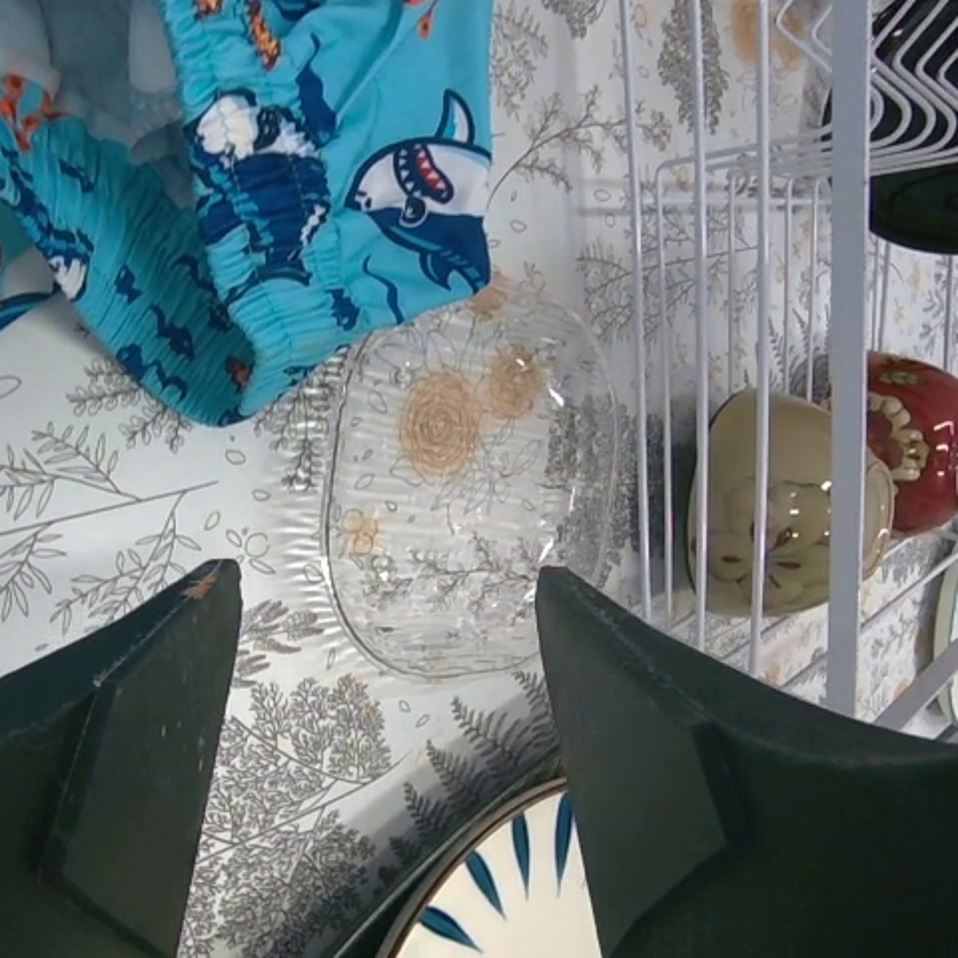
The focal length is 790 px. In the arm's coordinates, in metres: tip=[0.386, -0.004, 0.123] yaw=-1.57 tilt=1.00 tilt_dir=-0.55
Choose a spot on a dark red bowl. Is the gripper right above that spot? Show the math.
Dark red bowl: pixel (925, 420)
Spot straight below the gripper: (167, 526)
Gap right in the image ≈ 0.385 m
Gap up in the image ≈ 0.035 m
Image right, in the arm's axes = (cos(yaw), sin(yaw)) = (cos(-1.57), sin(-1.57)) = (0.001, -1.000)
Image up, in the arm's axes = (-sin(yaw), cos(yaw)) = (1.000, 0.001)
Move = gap right × image right + gap up × image up = 0.385 × (0.001, -1.000) + 0.035 × (1.000, 0.001) = (0.035, -0.385) m
New position = tip + move = (0.386, -0.004) + (0.035, -0.385) = (0.421, -0.389) m
Length of the move = √(0.035² + (-0.385)²) = 0.387 m
Lined up (within 0.02 m)? 0.387 ≥ 0.02, so no
